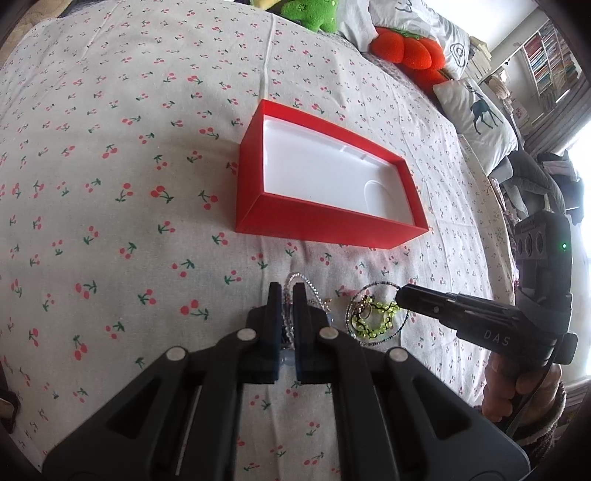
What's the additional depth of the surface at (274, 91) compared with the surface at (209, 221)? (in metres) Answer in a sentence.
The surface at (274, 91) is more remote from the camera than the surface at (209, 221) by 0.082 m.
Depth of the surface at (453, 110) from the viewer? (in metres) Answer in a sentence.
The distance between the lens and the surface at (453, 110) is 0.574 m.
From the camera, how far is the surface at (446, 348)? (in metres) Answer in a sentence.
The surface at (446, 348) appears at a camera distance of 0.215 m.
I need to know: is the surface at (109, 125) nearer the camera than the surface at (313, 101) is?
Yes.
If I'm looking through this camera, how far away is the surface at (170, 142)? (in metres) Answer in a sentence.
From where the picture was taken, the surface at (170, 142) is about 0.163 m away.
